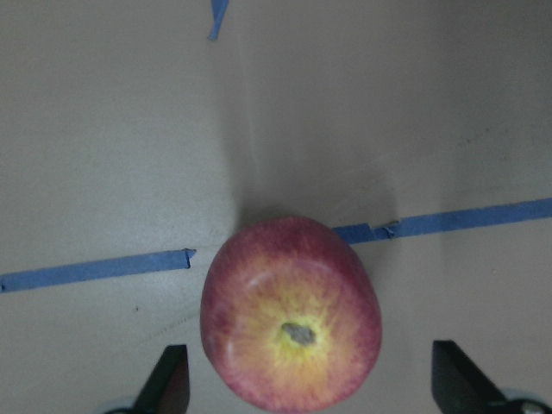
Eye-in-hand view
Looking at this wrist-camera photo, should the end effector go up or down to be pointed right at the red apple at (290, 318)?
Up

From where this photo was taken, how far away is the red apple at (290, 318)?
About 5.4 in

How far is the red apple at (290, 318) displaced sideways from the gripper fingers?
Left by 0.3 in

